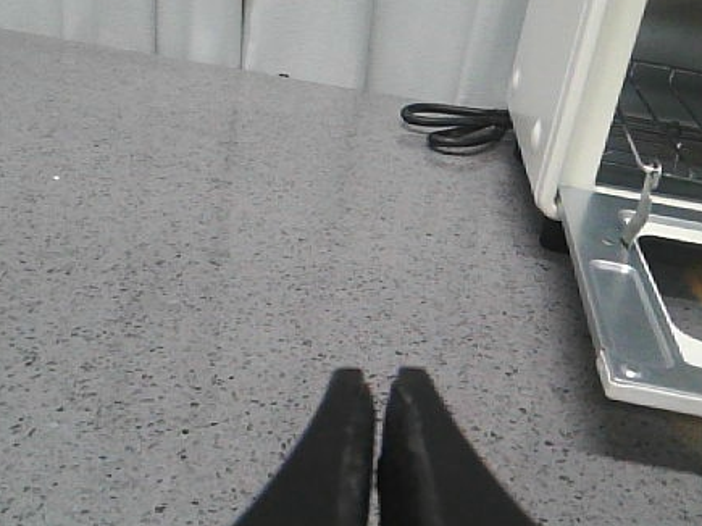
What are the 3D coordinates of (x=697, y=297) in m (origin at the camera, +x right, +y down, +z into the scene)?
(0.174, 0.017, 0.397)

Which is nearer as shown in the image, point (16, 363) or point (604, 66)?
point (16, 363)

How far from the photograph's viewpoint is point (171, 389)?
0.932ft

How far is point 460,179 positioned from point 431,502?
0.436 metres

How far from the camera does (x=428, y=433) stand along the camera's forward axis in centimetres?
9.3

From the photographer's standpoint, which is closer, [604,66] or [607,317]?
[607,317]

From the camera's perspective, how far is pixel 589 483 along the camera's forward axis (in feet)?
0.882

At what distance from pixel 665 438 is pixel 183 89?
42.3 centimetres

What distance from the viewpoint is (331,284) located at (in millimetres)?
362

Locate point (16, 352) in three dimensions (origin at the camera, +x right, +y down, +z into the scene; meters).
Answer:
(-0.118, 0.031, 0.292)

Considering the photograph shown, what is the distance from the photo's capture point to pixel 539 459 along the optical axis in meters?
0.276

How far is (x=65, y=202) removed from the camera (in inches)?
15.70

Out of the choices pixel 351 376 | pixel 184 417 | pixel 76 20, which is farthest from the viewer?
pixel 76 20

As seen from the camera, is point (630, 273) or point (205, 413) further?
point (630, 273)

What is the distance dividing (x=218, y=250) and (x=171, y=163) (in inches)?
4.18

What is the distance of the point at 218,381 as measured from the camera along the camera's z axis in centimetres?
29.1

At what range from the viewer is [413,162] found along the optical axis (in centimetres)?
51.9

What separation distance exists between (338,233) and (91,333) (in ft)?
0.469

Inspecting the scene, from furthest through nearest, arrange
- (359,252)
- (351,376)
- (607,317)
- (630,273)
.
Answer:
(359,252)
(630,273)
(607,317)
(351,376)

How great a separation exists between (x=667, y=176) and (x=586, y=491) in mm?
233

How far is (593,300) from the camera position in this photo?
0.304 metres

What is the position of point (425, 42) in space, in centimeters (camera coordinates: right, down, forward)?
(6.2, -18.3, 64.7)

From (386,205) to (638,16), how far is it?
168 millimetres
